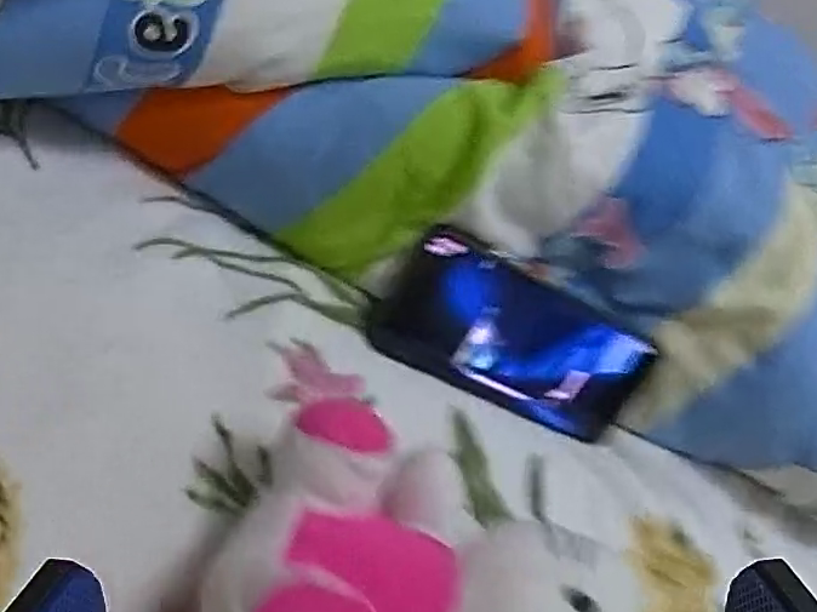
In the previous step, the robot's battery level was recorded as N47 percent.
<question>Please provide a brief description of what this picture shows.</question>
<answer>The picture shows a smartphone lying on a white floral bedsheet, with colourful striped bedding behind it and a pink and white soft toy in front of it.</answer>
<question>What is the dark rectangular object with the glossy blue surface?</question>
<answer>It is a smartphone.</answer>
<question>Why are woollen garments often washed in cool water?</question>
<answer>Woollen garments are often washed in cool water to help prevent them from shrinking.</answer>
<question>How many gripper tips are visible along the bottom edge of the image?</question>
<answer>Two gripper tips are visible.</answer>
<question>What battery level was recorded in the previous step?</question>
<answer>The recorded battery level was N47 percent.</answer>
<question>If I'm looking through this camera, how far away is the lit phone seen at (509, 338), in centimeters? A rough figure will do. Return JSON.</question>
<answer>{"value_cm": 39}</answer>
<question>How far is the striped folded quilt seen at (424, 30) from me, looking through this camera, in centimeters? A rough figure will do. Return JSON.</question>
<answer>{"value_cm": 35}</answer>
